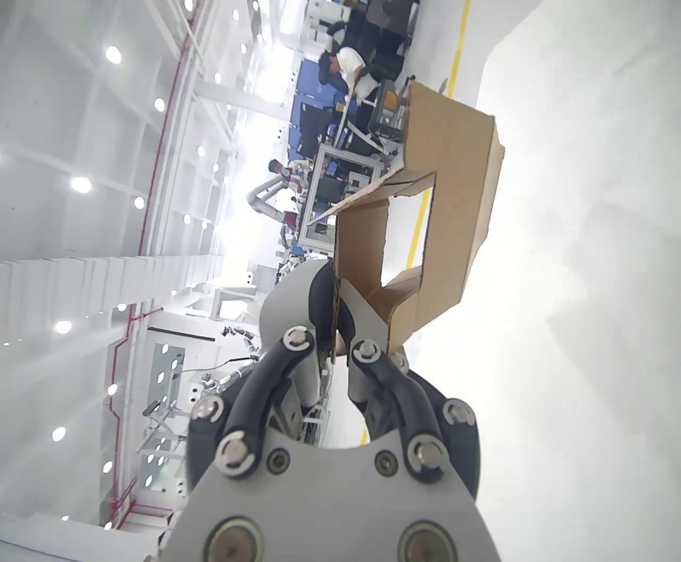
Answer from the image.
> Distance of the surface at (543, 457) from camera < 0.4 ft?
No.
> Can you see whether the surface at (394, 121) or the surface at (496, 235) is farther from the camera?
The surface at (394, 121).
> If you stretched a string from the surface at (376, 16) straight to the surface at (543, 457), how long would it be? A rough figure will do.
15 ft.
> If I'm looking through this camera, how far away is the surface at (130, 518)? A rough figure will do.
17 ft.
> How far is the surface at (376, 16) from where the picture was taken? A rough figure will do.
10 ft.
